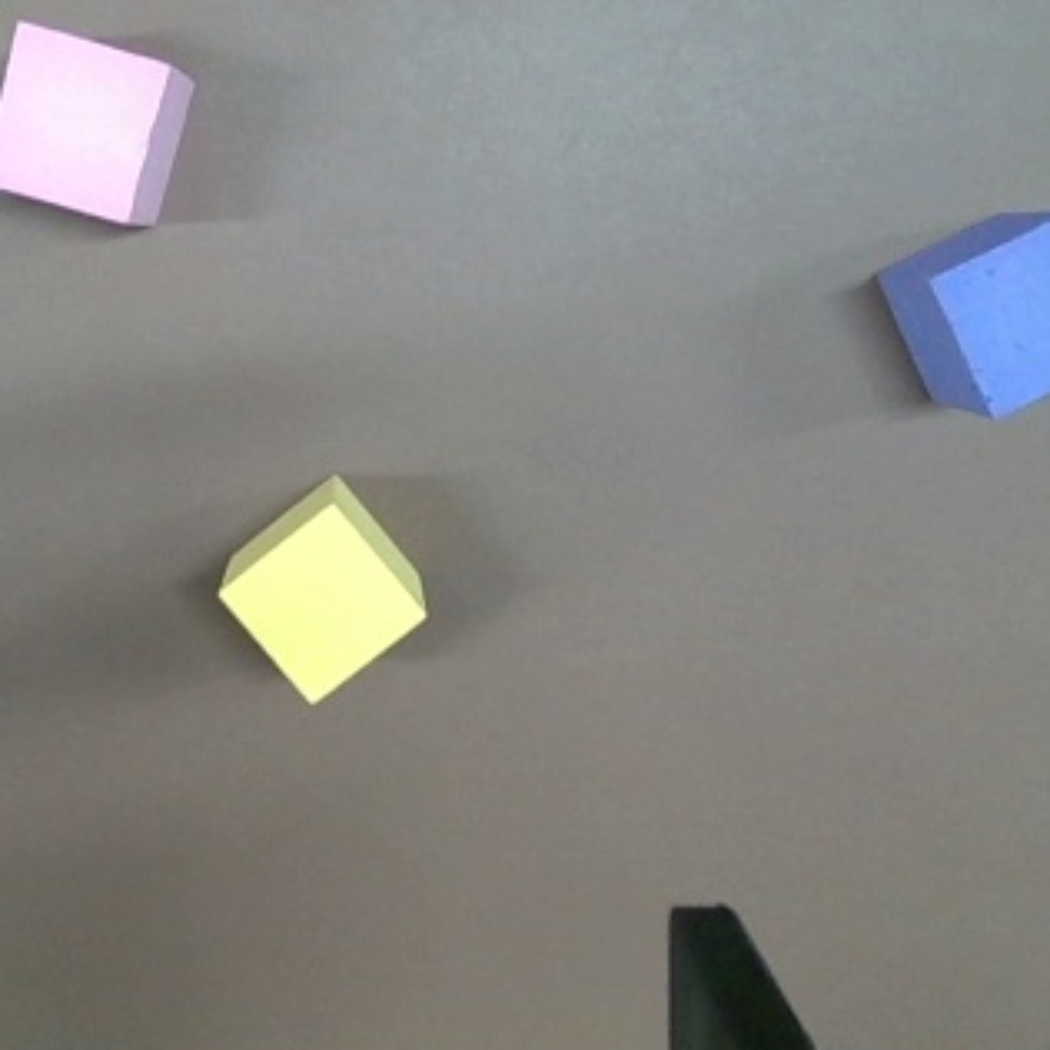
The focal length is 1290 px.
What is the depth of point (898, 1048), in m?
0.61
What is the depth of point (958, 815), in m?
0.59
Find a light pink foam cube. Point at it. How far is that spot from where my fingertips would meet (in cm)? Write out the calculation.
Where the fingertips would meet: pixel (295, 928), depth ≈ 16.4 cm
Light pink foam cube: pixel (88, 114), depth ≈ 47.8 cm
Ahead = object depth − fingertip depth = 47.8 − 16.4 = 31.4 cm
Right of the fingertips ≈ -9.8 cm
Down from the fingertips ≈ -18.9 cm
Straight-line distance = √(ahead² + right² + down²) = √(31.4² + (-9.8)² + (-18.9)²) = 37.9 cm
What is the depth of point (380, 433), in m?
0.56
